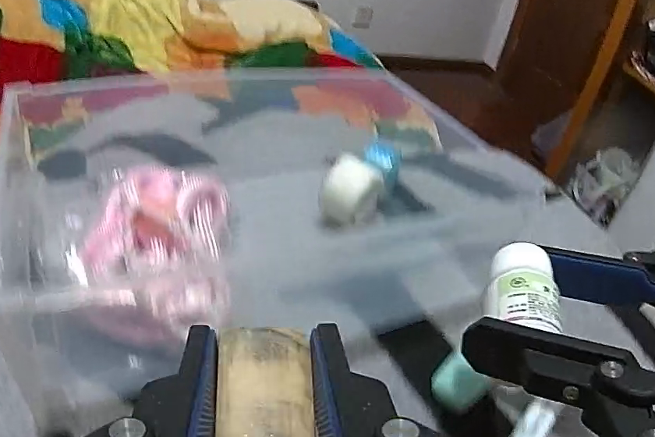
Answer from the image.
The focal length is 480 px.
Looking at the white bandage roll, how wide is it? 3.5 centimeters
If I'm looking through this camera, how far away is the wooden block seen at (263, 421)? 10.1 centimeters
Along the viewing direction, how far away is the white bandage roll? 27.1 centimeters
